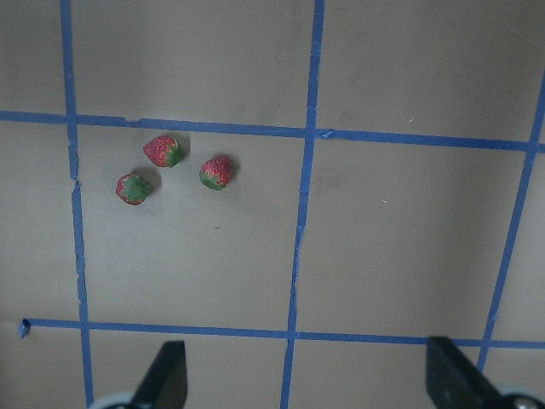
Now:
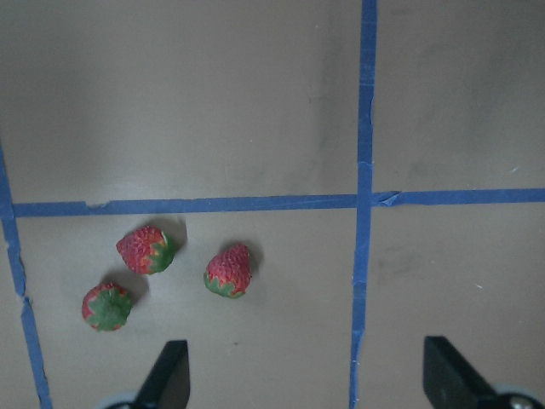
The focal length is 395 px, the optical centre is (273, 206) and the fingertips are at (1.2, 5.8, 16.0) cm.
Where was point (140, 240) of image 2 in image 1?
[160, 142]
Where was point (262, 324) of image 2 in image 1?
[236, 214]
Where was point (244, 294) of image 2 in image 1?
[225, 187]
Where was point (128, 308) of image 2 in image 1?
[147, 190]
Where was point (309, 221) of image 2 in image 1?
[272, 144]
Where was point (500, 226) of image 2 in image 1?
[400, 159]
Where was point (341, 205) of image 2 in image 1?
[294, 135]
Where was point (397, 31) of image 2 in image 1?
[336, 21]
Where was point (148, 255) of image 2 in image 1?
[165, 151]
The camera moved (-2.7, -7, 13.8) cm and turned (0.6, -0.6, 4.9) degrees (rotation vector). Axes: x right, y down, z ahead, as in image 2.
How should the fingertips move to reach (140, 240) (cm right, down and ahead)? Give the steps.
In image 1: (160, 142)
Lens distortion: small
With the camera's turn undone = (160, 142) rotated by (-0.6, 0.6, -4.9) degrees = (160, 156)
Disparity in y = 156 − 240 = -84 px
Pixels from centre = 156 − 206 = -50 px
Depth = (focal length × move down − pixels from centre × move ahead) / disparity = (395 × (-7) − (-50) × 13.8) / (-84) = (-2765 − (-690)) / (-84) = -2075 / (-84) = 24.7 cm
Right of the camera = (x − centre x) × depth / focal length = (140 − 273) × 24.7 / 395 = -8.3 cm
Down from the camera = (y − centre y) × depth / focal length = (240 − 206) × 24.7 / 395 = 2.1 cm
From the fingertips = (right, down, depth) − fingertips = (-8.3, 2.1, 24.7) − (1.2, 5.8, 16.0) = (-9.5, -3.7, 8.7) cm
Is that point where the fingertips would close? no
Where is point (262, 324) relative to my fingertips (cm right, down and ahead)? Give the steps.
In image 1: (236, 214)
Lens distortion: small
With the camera's turn undone = (236, 214) rotated by (-0.6, 0.6, -4.9) degrees = (241, 221)
Disparity in y = 221 − 324 = -103 px
Pixels from centre = 221 − 206 = 15 px
Depth = (focal length × move down − pixels from centre × move ahead) / disparity = (395 × (-7) − 15 × 13.8) / (-103) = (-2765 − 207) / (-103) = -2972 / (-103) = 28.9 cm
Right of the camera = (x − centre x) × depth / focal length = (262 − 273) × 28.9 / 395 = -0.8 cm
Down from the camera = (y − centre y) × depth / focal length = (324 − 206) × 28.9 / 395 = 8.6 cm
From the fingertips = (right, down, depth) − fingertips = (-0.8, 8.6, 28.9) − (1.2, 5.8, 16.0) = (-2.0, 2.8, 12.9) cm
Is that point where the fingertips would close? no
